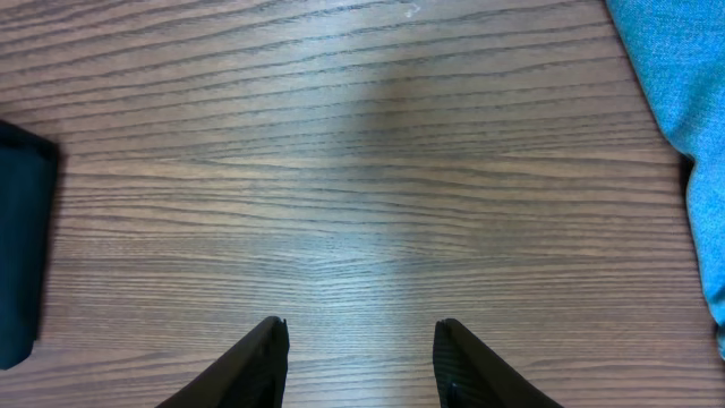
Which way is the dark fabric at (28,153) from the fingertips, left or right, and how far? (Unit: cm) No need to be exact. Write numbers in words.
Left twenty centimetres
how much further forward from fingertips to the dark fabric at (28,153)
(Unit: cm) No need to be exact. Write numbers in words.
Fourteen centimetres
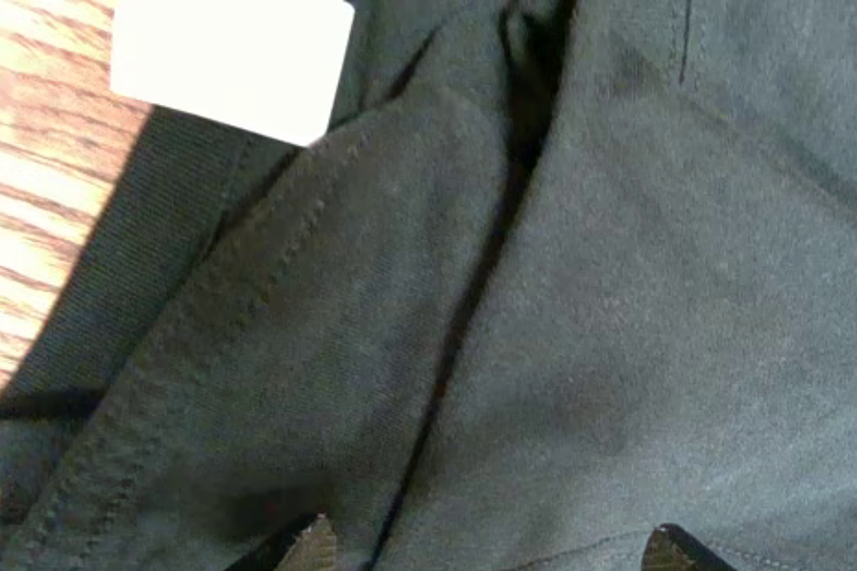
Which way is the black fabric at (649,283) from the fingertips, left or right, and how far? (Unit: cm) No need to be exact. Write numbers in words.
Right four centimetres
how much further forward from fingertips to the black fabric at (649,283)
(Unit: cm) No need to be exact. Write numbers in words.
Five centimetres
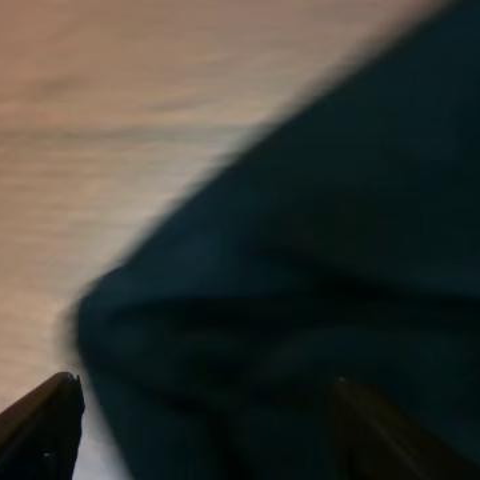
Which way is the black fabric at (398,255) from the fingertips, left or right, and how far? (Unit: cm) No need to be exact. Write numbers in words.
Right ten centimetres
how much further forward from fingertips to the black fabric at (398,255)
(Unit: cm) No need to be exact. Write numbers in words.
Twelve centimetres
